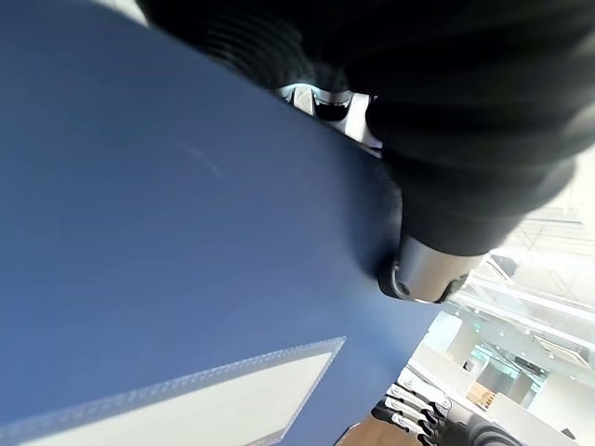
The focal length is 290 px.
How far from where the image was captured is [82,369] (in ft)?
0.205

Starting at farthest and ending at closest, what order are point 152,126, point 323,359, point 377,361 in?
point 377,361
point 323,359
point 152,126

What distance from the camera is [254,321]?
89 mm

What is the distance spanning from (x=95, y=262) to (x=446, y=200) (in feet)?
0.250

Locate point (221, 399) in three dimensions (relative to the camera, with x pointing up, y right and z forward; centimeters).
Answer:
(-5.4, -2.8, 9.7)

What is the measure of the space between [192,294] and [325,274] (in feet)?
0.143

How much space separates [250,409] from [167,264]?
76 millimetres

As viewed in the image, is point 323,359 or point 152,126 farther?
point 323,359

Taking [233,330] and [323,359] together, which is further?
[323,359]

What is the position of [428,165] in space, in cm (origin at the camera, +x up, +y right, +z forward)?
(1.7, 2.8, 6.6)

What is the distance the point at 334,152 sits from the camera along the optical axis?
0.231 feet

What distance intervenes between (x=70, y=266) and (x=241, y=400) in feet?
0.250

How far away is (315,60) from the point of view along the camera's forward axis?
6.9cm

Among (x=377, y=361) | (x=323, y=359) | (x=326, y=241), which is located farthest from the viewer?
(x=377, y=361)

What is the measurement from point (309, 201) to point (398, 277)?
0.136ft

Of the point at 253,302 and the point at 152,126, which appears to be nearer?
the point at 152,126

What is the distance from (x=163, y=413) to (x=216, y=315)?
35 mm

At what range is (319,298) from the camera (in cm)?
10.3

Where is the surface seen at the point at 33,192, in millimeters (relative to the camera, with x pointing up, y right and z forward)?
(7, -41, 43)

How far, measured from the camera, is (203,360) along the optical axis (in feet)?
0.273

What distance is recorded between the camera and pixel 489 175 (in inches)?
2.45

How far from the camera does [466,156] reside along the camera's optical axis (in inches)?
2.39

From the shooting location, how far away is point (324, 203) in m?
0.082
